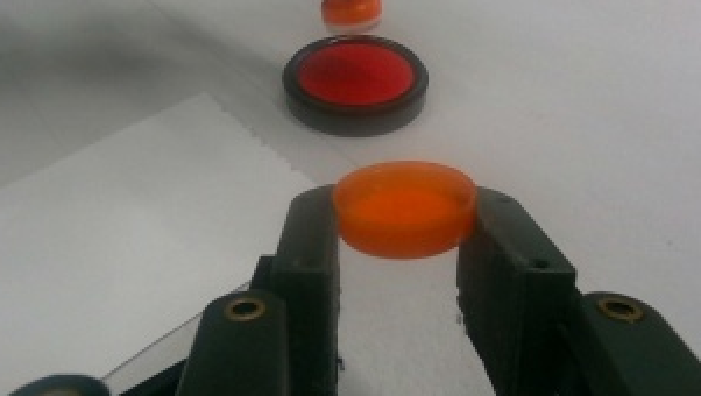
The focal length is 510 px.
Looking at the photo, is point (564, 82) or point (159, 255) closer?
point (159, 255)

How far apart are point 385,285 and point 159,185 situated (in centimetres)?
10.2

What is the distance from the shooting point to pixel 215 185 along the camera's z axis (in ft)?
0.674

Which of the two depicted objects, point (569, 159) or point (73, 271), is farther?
point (569, 159)

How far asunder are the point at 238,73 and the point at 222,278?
0.421 feet

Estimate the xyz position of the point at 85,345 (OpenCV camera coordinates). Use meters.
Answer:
(-0.082, 0.046, 0.156)

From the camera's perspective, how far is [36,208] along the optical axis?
0.196 m

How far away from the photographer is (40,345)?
15.6cm

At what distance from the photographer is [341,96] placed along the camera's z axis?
22.7 centimetres

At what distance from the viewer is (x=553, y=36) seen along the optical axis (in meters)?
0.290

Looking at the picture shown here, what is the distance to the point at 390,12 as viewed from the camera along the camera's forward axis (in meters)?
0.308

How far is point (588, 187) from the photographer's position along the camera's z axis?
20.5cm

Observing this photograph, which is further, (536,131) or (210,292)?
(536,131)

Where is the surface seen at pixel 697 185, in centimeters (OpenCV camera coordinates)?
(14.3, -0.5, 20.7)

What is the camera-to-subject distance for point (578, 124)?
23.4 centimetres

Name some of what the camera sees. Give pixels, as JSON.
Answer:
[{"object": "flat orange plastic cap", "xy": [404, 206]}]

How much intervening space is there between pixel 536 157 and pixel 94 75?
222mm

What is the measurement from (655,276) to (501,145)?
8.0cm
